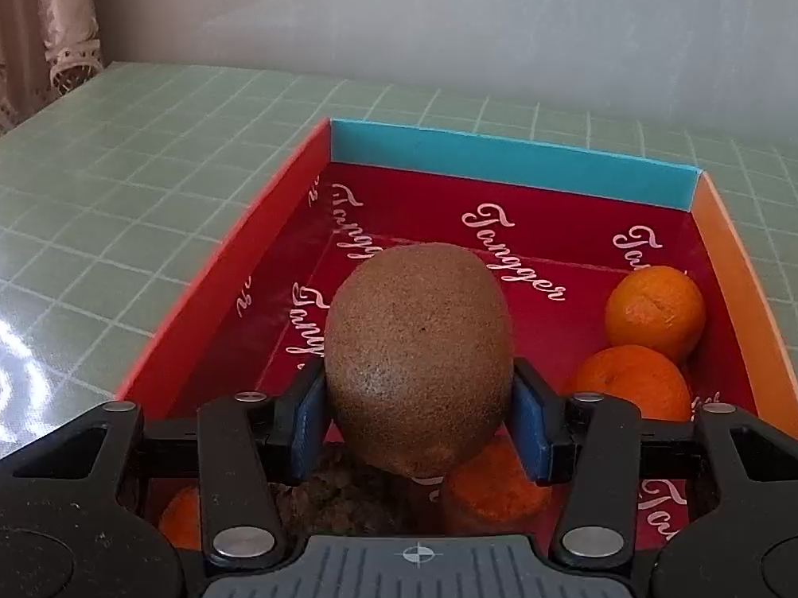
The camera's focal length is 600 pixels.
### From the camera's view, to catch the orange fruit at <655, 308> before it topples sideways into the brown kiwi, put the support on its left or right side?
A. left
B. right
A.

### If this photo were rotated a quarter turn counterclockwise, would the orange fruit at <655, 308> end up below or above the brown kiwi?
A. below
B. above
B.

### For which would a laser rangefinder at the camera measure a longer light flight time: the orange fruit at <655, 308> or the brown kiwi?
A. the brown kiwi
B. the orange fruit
B.

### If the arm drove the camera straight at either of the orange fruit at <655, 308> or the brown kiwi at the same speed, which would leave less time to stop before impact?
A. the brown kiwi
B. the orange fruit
A.

